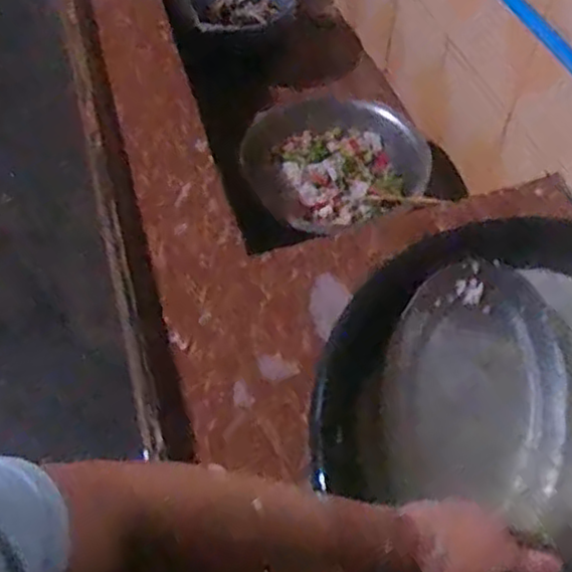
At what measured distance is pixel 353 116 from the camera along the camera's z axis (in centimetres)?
127.9

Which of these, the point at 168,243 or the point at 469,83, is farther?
the point at 469,83

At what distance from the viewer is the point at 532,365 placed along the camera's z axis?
2.326ft

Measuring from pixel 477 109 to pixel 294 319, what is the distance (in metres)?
0.597

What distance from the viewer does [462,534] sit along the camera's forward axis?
0.568 meters

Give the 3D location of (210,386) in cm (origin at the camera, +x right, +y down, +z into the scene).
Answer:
(-8.4, 10.9, 79.0)

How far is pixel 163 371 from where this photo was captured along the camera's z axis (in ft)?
2.598

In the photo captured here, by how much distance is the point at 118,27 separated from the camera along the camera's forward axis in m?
1.167

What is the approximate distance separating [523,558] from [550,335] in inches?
9.35

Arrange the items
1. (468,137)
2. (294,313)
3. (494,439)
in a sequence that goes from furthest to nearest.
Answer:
(468,137), (294,313), (494,439)

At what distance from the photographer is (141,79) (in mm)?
1085

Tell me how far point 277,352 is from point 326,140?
0.579 metres

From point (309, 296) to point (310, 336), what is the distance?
54mm

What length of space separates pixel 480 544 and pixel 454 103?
83.9 cm

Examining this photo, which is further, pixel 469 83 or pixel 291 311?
pixel 469 83

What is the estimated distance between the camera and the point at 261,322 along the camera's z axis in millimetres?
835

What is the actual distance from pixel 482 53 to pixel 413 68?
0.174 metres

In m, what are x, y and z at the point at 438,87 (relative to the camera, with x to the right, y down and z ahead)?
(0.273, -0.353, 1.203)

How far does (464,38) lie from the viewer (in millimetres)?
1113

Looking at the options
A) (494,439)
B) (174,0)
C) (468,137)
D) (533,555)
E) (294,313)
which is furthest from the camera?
(174,0)

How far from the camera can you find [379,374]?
2.261ft

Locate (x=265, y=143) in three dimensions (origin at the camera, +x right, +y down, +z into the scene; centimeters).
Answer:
(-3.7, -26.0, 124.0)

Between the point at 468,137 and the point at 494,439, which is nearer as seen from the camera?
the point at 494,439
